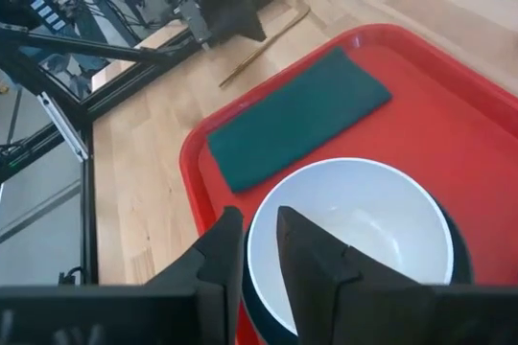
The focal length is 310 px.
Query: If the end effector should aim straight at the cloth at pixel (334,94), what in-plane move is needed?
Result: Adjust 12.4 centimeters to the right and 0.8 centimeters up.
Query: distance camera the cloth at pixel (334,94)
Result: It's 41.5 centimeters away.
